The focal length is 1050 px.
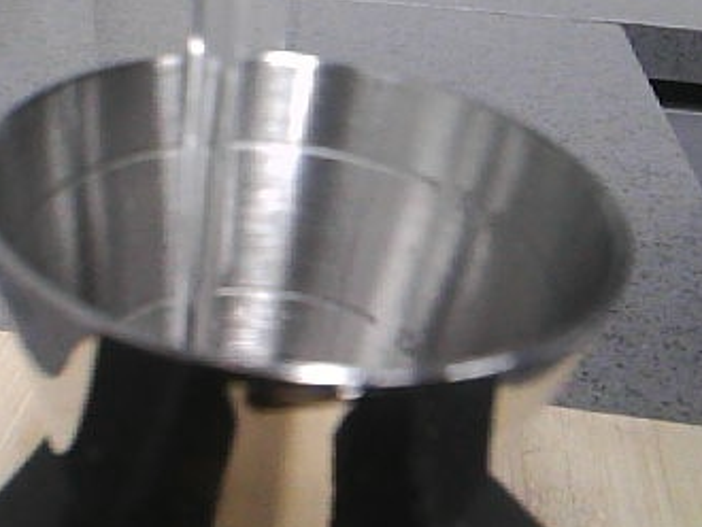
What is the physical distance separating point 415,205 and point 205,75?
36 mm

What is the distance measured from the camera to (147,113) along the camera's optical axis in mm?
131

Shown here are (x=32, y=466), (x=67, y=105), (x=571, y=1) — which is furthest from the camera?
(x=571, y=1)

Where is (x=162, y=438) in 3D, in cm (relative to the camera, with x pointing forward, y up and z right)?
(7.9, -1.3, -1.4)

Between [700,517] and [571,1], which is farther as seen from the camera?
[571,1]

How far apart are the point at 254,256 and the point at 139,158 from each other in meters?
0.03

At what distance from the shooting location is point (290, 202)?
0.15 m

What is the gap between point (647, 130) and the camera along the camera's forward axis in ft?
1.87

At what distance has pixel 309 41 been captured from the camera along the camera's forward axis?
25.18 inches

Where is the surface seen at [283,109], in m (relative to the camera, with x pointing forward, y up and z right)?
(0.141, 0.021, -0.009)

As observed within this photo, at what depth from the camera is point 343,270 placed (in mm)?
154

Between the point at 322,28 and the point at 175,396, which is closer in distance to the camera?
the point at 175,396

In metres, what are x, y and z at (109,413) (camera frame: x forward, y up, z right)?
(0.080, -0.011, -0.018)

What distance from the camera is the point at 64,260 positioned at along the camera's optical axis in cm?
12.5

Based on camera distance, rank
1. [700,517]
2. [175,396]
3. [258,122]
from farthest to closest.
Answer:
[700,517] → [258,122] → [175,396]

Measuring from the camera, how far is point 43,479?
97mm

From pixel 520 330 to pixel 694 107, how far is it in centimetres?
67.2

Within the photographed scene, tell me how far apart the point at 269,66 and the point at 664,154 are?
0.45 meters

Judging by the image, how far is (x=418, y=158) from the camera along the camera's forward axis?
0.460ft

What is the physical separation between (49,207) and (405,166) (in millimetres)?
48

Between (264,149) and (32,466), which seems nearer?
(32,466)

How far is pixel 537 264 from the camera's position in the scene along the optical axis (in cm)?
13.0
